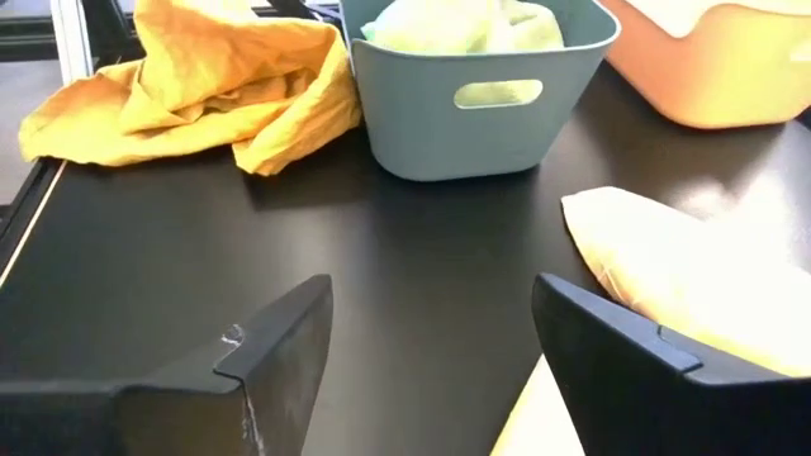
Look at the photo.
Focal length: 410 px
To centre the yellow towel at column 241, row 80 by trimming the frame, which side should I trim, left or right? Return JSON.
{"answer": "right"}
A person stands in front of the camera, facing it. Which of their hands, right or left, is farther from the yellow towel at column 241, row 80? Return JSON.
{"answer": "left"}
